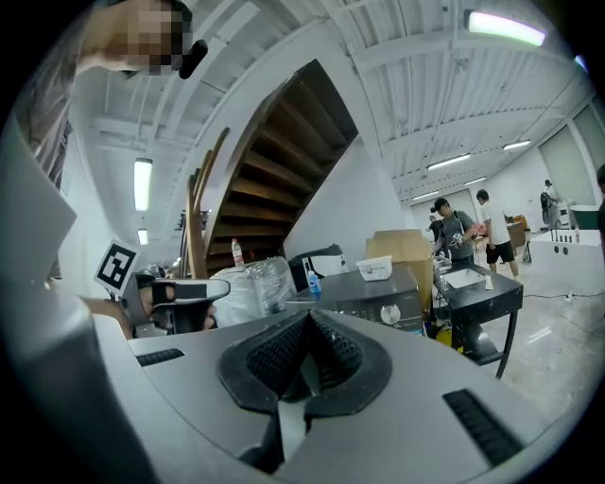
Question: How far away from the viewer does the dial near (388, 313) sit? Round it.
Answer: Approx. 0.4m

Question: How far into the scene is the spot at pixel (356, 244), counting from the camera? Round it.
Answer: Approx. 1.9m

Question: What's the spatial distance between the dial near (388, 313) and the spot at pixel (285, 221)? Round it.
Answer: Approx. 1.8m

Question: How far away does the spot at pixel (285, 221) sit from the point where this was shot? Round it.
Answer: Approx. 2.0m

